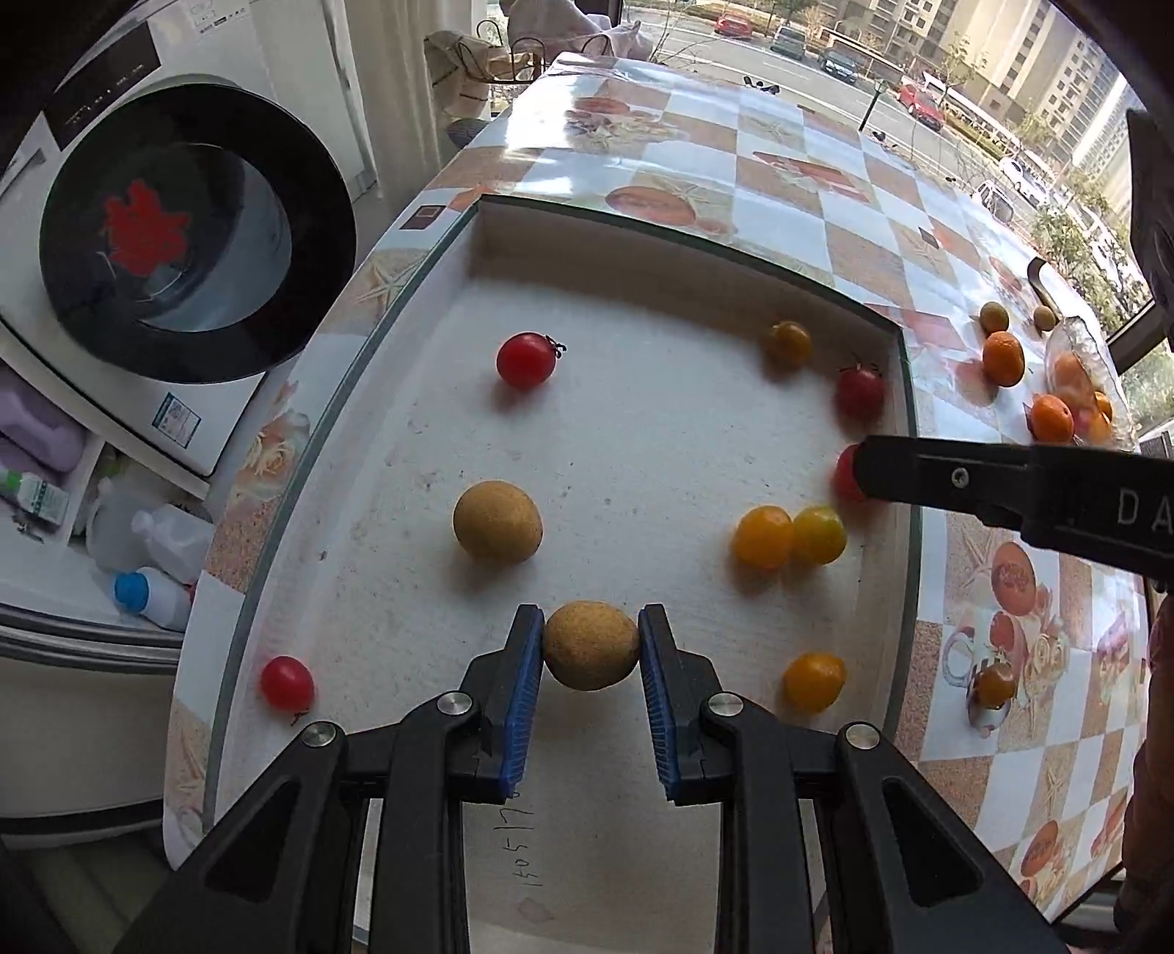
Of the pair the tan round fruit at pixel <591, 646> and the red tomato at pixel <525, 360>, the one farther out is the red tomato.
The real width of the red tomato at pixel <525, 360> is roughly 2 cm.
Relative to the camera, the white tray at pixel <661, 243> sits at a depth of 17 cm.
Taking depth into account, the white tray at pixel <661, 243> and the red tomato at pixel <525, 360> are 8 cm apart.
